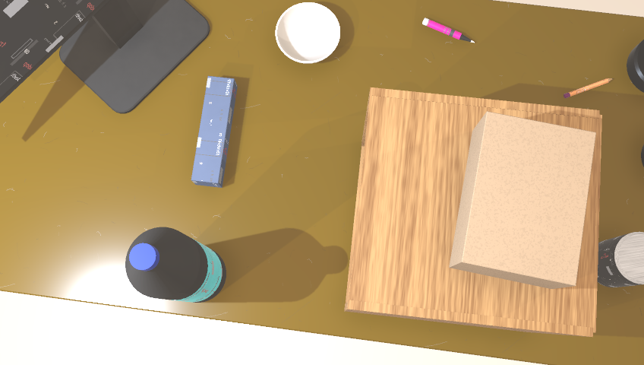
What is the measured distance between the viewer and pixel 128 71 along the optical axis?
109.9 cm

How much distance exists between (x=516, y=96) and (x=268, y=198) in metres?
0.443

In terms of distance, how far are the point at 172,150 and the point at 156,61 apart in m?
0.155

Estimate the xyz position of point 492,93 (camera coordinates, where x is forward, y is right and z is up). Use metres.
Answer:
(1.091, 0.283, 0.147)

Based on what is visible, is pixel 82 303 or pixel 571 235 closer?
pixel 571 235

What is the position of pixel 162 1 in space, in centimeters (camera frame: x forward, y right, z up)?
(112.4, -27.4, 30.9)

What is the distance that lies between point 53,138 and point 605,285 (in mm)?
915

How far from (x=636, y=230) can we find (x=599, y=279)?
0.109 metres

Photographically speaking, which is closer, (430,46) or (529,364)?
(430,46)

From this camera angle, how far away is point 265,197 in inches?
41.82

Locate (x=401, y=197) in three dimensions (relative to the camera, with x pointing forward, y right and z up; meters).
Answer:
(0.796, 0.096, -0.018)

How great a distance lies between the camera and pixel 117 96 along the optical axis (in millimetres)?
1091

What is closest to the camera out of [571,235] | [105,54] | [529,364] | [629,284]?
[571,235]

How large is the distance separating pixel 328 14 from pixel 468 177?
455mm

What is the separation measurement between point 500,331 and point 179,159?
0.579 m

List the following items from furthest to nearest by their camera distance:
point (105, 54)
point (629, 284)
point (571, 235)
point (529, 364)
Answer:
point (529, 364)
point (105, 54)
point (629, 284)
point (571, 235)

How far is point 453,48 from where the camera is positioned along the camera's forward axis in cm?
110.8

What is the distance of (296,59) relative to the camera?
1074 millimetres

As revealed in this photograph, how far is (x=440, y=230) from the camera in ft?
2.583

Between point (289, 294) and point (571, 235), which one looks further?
point (289, 294)

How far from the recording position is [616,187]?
1.055 metres

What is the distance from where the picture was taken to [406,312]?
768 millimetres

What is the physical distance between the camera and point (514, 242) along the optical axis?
2.305 ft
